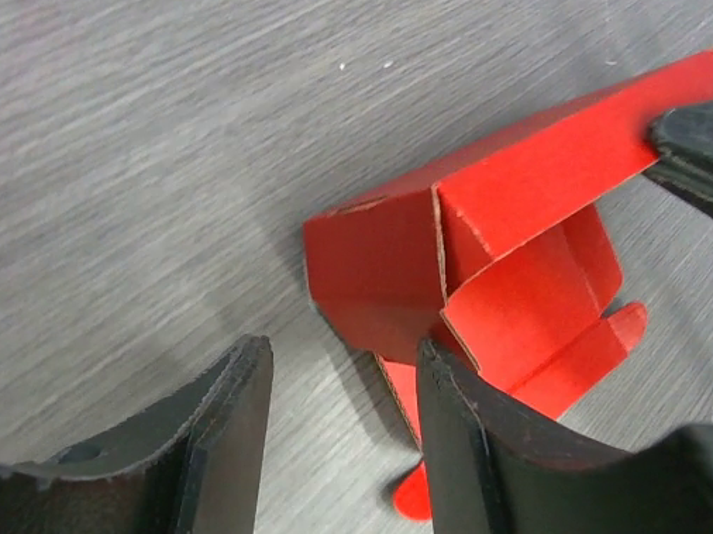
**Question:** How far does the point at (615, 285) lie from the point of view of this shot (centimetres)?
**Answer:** 27.1 cm.

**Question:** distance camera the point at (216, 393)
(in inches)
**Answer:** The point at (216, 393) sits about 4.0 in away.

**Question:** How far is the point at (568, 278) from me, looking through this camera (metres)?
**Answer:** The point at (568, 278) sits about 0.261 m away.

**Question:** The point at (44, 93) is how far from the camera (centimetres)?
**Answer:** Estimated at 16.9 cm.

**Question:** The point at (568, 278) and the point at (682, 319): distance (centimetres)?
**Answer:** Roughly 9.4 cm.

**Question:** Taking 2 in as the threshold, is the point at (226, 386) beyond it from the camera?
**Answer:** Yes.

